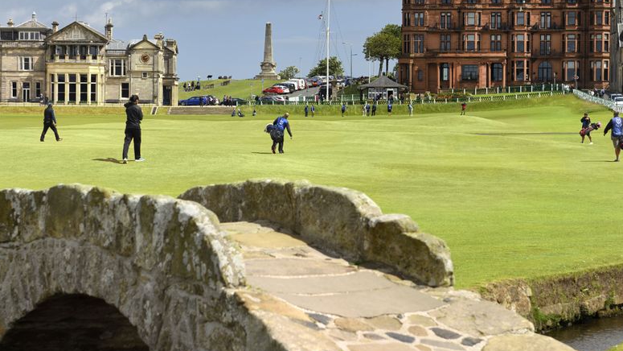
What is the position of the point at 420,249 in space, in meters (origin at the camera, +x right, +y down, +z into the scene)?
(1.34, 0.92, 13.62)

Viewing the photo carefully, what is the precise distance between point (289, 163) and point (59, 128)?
78.6 feet

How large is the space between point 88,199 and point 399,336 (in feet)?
17.2

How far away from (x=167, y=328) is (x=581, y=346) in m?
8.41

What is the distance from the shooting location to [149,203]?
13.0 meters

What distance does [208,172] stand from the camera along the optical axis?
3748 cm

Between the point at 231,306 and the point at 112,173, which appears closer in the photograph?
the point at 231,306

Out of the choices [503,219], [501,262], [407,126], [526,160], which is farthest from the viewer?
[407,126]

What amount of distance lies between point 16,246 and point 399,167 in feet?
91.0

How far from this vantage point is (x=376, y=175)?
129 ft

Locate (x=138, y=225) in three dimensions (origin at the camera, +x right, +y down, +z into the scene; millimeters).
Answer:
(-2132, 611, 13331)

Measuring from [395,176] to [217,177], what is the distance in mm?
6983

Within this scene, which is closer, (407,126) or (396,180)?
(396,180)

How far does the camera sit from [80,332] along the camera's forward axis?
17.5 metres

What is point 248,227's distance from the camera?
16036 millimetres

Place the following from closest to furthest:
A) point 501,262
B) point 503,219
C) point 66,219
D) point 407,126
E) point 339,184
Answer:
1. point 66,219
2. point 501,262
3. point 503,219
4. point 339,184
5. point 407,126

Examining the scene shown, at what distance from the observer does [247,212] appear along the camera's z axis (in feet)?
55.6

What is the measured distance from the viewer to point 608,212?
29814mm

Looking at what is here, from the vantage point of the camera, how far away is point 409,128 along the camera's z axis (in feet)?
247

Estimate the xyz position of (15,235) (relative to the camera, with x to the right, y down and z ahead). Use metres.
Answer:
(-4.56, 0.92, 16.55)

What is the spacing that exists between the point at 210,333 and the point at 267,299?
767mm

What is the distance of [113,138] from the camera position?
5238 cm
